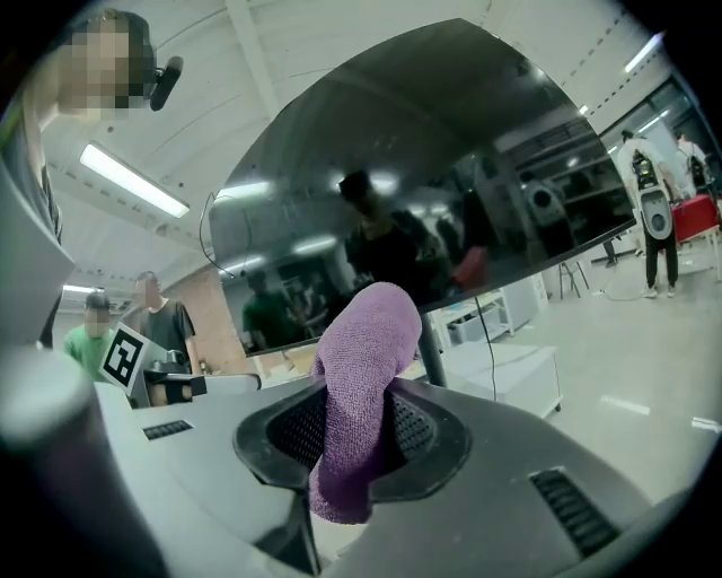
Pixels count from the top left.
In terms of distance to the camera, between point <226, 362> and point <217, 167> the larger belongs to point <226, 362>.
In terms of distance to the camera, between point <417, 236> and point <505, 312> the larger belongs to point <505, 312>.
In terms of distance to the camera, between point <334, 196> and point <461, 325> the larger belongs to point <461, 325>.
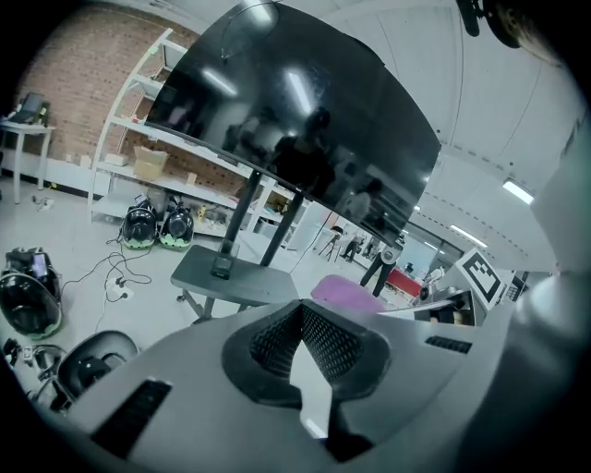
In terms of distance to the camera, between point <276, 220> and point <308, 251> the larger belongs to point <308, 251>.
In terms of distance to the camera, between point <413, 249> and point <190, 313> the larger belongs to point <413, 249>.
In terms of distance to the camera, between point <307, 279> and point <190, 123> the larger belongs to point <307, 279>.
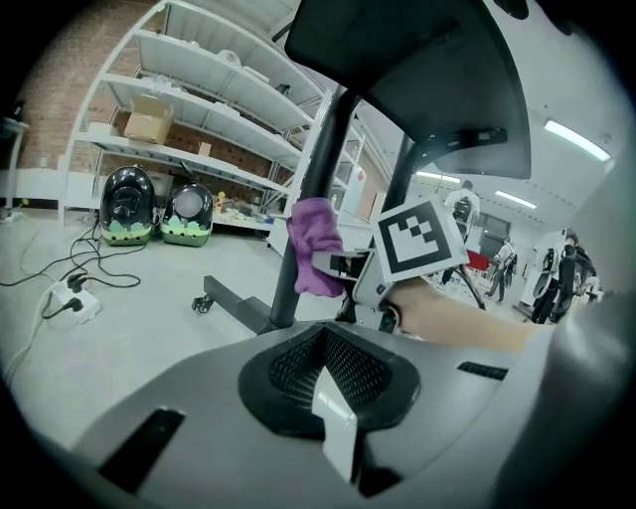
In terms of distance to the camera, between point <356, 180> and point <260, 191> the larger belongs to point <356, 180>.
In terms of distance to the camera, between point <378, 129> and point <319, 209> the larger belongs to point <378, 129>.
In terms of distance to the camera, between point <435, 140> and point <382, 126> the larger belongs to point <382, 126>.
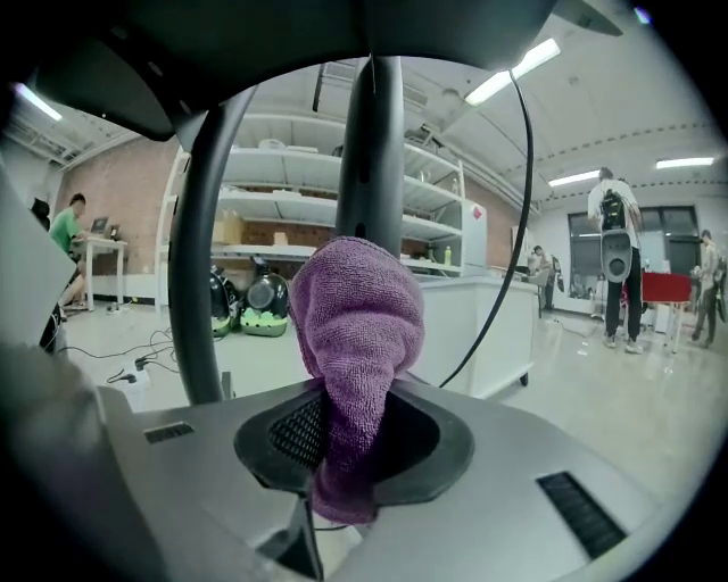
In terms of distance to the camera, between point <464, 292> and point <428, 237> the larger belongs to point <428, 237>.
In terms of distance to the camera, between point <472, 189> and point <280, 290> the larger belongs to point <472, 189>.
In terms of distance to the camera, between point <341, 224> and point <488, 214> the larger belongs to point <488, 214>.
